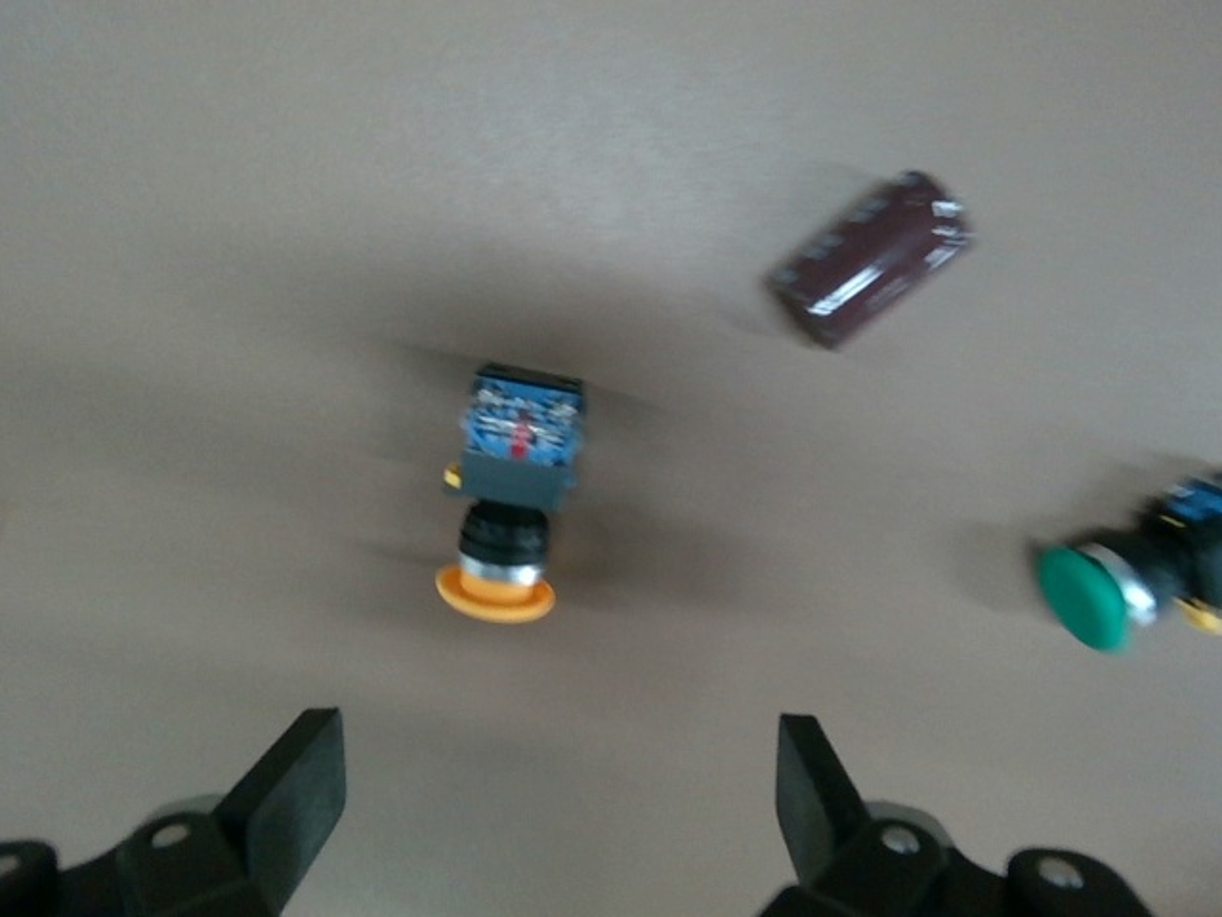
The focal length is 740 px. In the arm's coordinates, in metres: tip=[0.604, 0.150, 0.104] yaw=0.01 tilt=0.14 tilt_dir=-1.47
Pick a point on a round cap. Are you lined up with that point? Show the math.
Round cap: at (495, 593)
Going straight down, the gripper lands at: (578, 556)
Gap right in the image ≈ -0.026 m
Gap up in the image ≈ -0.001 m
Image right, in the arm's axes = (cos(yaw), sin(yaw)) = (cos(0.01), sin(0.01)) = (1.000, 0.010)
Image up, in the arm's axes = (-sin(yaw), cos(yaw)) = (-0.010, 1.000)
Move = gap right · image right + gap up · image up = -0.026 · (1.000, 0.010) + (-0.001) · (-0.010, 1.000) = (-0.026, -0.001) m
New position = tip + move = (0.604, 0.150) + (-0.026, -0.001) = (0.578, 0.149) m
Length of the move = √((-0.026)² + (-0.001)²) = 0.026 m
Lined up (within 0.02 m)? 0.026 ≥ 0.02, so no
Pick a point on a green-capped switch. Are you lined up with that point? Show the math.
Green-capped switch: at (1117, 583)
Going straight down, the gripper lands at: (578, 556)
Gap right in the image ≈ 0.179 m
Gap up in the image ≈ -0.004 m
Image right, in the arm's axes = (cos(yaw), sin(yaw)) = (cos(0.01), sin(0.01)) = (1.000, 0.010)
Image up, in the arm's axes = (-sin(yaw), cos(yaw)) = (-0.010, 1.000)
Move = gap right · image right + gap up · image up = 0.179 · (1.000, 0.010) + (-0.004) · (-0.010, 1.000) = (0.179, -0.002) m
New position = tip + move = (0.604, 0.150) + (0.179, -0.002) = (0.783, 0.148) m
Length of the move = √(0.179² + (-0.002)²) = 0.179 m
Lined up (within 0.02 m)? 0.179 ≥ 0.02, so no
